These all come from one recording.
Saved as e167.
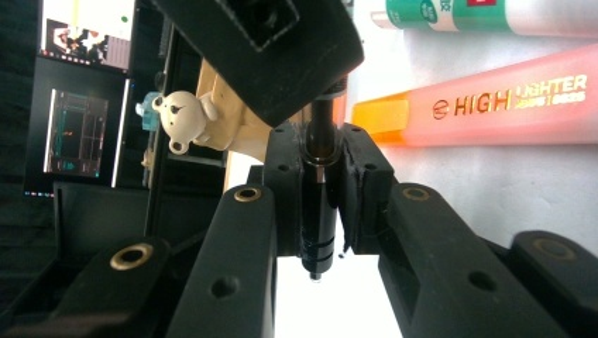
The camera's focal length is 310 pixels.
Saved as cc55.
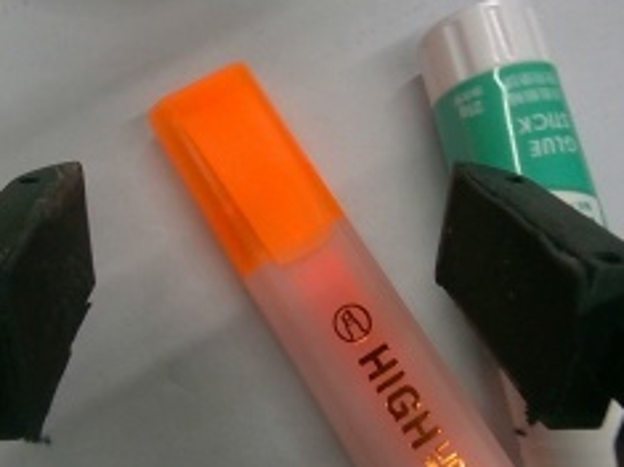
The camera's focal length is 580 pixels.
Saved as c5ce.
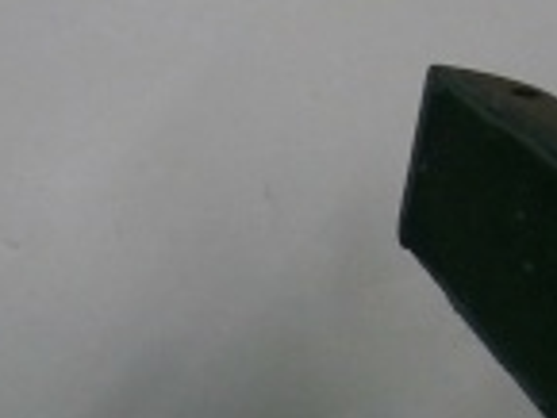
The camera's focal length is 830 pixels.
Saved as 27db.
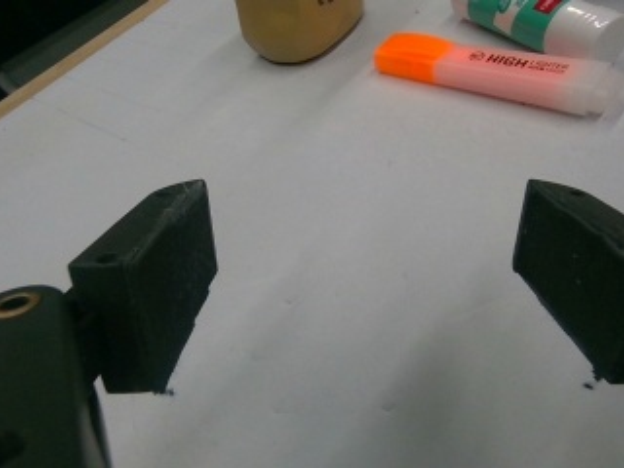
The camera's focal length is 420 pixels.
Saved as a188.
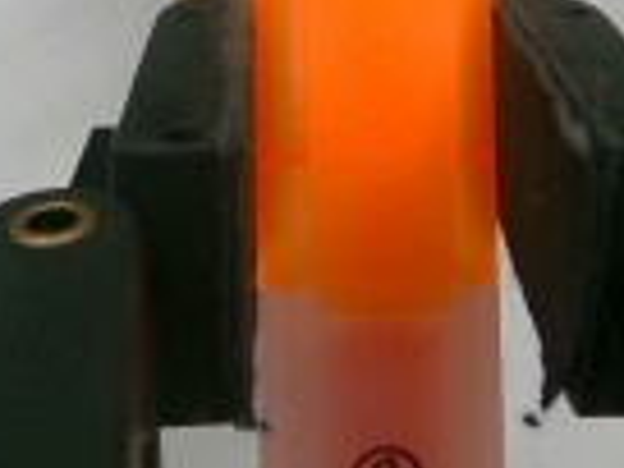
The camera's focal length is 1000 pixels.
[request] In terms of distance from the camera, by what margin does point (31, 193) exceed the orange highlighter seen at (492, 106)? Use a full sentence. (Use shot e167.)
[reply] Compared with the orange highlighter seen at (492, 106), point (31, 193) is farther from the lens by 1.286 m.
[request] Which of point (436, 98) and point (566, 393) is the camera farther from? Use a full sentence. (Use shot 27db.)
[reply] In terms of distance to the camera, between point (436, 98) and point (566, 393) the larger belongs to point (436, 98).
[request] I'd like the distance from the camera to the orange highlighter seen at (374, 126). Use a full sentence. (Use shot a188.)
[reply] The orange highlighter seen at (374, 126) is at a depth of 0.098 m.
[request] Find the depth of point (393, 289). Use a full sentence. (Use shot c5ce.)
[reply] The scene depth at point (393, 289) is 0.137 m.
